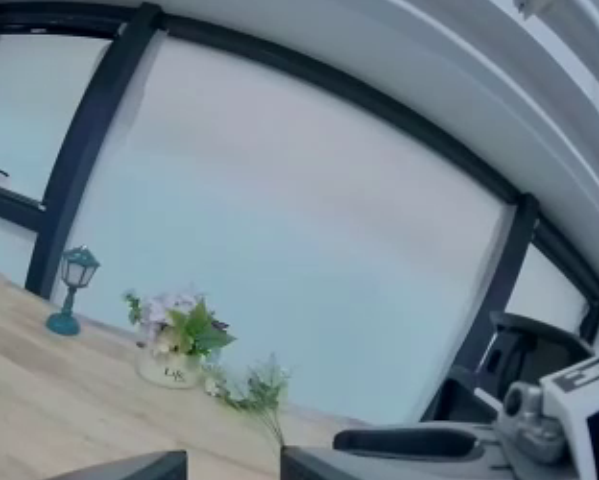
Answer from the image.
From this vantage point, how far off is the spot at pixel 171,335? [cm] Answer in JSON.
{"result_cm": 44.1}

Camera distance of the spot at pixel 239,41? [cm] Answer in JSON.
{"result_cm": 97.4}

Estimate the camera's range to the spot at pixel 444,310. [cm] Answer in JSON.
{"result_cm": 114.8}

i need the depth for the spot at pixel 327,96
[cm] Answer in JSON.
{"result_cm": 108.1}

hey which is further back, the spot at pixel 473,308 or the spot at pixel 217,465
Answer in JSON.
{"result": "spot at pixel 473,308"}

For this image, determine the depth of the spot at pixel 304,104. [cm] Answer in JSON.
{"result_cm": 106.2}

